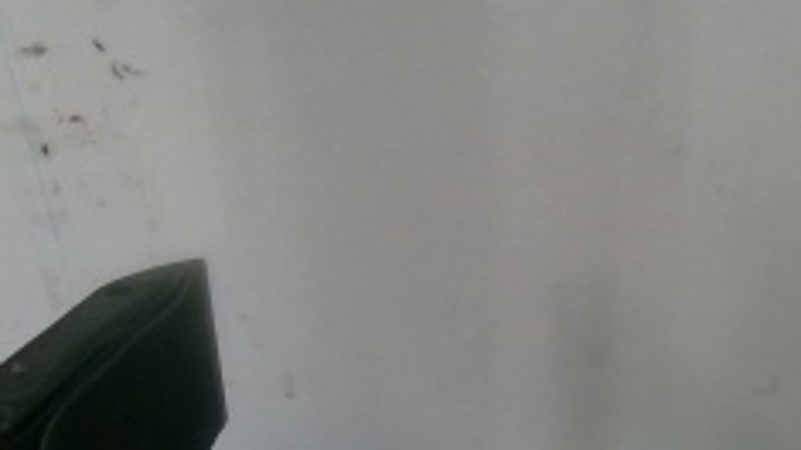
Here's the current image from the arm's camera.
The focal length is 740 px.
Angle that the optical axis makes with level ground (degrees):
69
